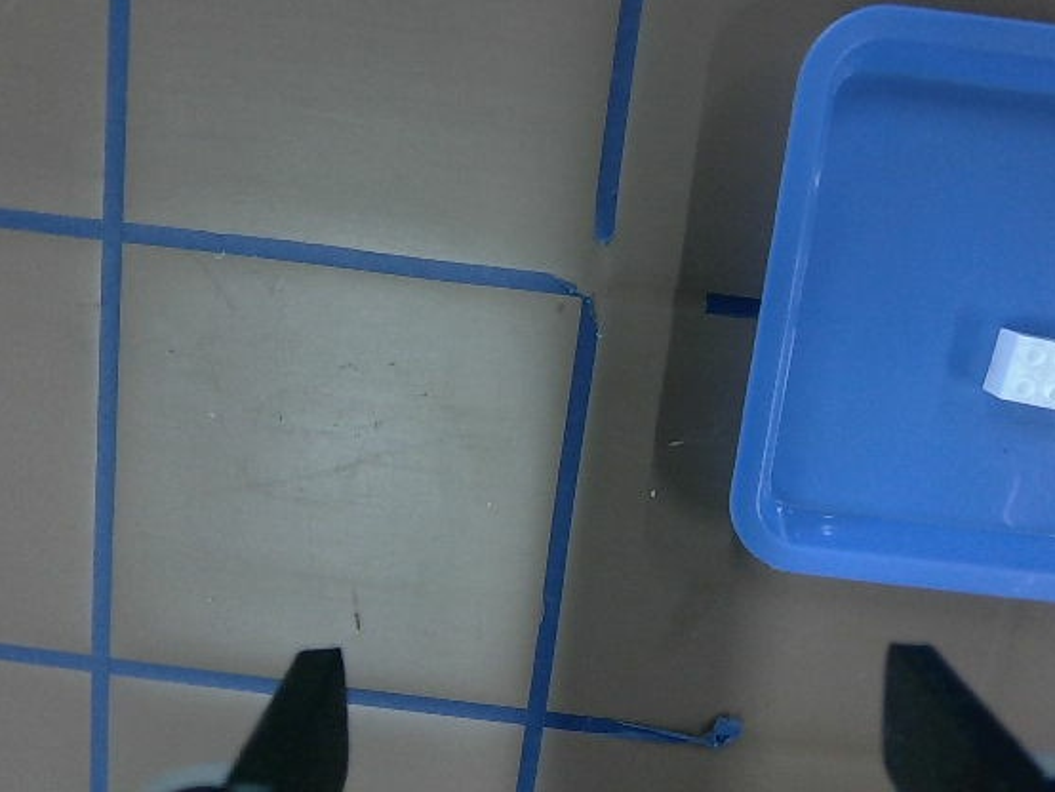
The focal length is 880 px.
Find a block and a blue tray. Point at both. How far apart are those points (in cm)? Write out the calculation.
Block: at (1052, 374), depth ≈ 42.1 cm
Blue tray: at (968, 193), depth ≈ 42.5 cm
Offset across the image ≈ 9.5 cm
Depth offset = 42.5 − 42.1 = 0.4 cm
Total distance = √(offset across the image² + depth offset²) = √(9.5² + 0.4²) = 9.5 cm
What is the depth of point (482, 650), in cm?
47.9
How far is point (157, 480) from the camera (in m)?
0.464
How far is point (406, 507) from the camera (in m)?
0.464
